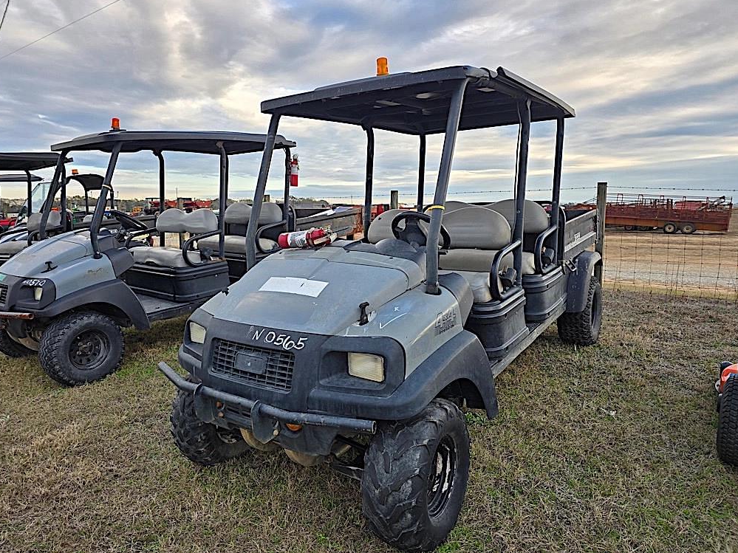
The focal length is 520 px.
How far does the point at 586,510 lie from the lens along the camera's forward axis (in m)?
2.56

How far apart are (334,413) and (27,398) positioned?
128 inches

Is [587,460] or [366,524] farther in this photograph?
[587,460]

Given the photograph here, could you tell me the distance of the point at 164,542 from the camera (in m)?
2.37

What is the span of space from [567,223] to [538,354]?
1.24 m

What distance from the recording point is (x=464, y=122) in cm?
442

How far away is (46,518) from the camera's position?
254 centimetres

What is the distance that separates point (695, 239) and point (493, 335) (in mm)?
15953

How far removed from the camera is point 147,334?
578cm

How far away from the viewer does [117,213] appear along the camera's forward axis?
18.1 ft

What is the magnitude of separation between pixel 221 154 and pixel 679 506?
15.9 ft

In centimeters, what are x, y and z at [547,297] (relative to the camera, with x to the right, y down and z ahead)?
(132, 15, 390)

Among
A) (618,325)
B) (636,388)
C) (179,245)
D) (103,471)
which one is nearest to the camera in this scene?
(103,471)

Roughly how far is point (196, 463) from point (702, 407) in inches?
134

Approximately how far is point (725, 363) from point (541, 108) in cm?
236

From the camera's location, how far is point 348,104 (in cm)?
328

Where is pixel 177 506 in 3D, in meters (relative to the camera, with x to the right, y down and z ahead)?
(-0.96, 1.15, 2.63)

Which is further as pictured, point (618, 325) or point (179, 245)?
point (179, 245)

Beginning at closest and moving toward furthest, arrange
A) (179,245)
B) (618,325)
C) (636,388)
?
(636,388) < (618,325) < (179,245)

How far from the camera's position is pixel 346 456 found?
3.09m

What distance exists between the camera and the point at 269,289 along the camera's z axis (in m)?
2.48

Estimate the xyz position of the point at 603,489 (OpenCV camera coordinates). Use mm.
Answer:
(1221, 1109, 2720)
